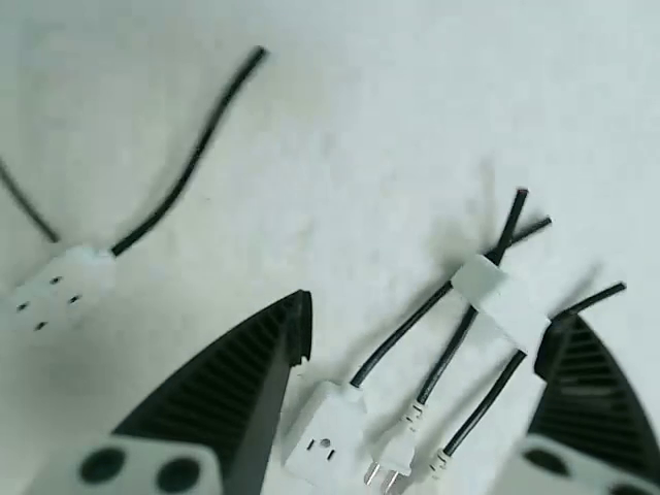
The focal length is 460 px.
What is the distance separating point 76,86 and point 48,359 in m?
0.139

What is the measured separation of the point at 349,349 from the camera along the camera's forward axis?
9.82 inches

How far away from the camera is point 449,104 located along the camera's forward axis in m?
0.220

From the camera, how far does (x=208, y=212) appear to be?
229 mm

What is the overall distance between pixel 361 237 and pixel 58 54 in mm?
161

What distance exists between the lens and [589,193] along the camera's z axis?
0.235 meters

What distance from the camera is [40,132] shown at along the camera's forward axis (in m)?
0.216

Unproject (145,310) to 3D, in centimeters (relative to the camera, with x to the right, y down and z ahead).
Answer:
(-10.0, 3.2, 24.0)

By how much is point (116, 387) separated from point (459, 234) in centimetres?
19.8

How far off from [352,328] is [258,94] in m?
0.126

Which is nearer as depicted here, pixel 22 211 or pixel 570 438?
pixel 570 438

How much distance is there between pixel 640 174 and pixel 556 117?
55 millimetres

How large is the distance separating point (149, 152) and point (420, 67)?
13.3cm

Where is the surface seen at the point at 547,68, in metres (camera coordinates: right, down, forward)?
(0.097, -0.084, 0.218)

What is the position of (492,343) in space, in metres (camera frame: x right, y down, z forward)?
(0.082, 0.052, 0.252)

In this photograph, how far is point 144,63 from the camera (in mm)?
210

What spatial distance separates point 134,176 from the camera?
22.3cm

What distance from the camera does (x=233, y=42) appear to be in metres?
0.209

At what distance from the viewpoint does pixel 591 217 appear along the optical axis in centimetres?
23.8

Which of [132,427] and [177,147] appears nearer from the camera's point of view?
[132,427]

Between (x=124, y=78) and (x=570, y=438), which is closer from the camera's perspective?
(x=570, y=438)
